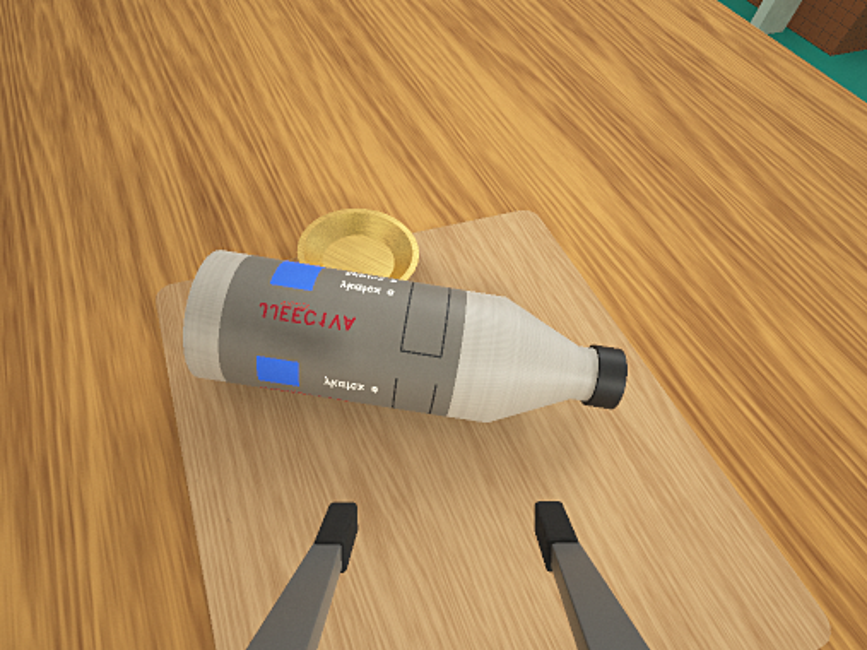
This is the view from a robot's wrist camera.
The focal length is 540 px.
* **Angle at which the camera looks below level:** 53 deg
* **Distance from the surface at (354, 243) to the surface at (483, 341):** 13.6 centimetres
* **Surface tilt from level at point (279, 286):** 1 deg
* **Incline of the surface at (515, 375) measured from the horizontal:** 50 deg
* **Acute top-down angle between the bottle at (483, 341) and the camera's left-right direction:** 7 deg
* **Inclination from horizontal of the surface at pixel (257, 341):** 50 deg
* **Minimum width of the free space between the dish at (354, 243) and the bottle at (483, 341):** 1.2 centimetres
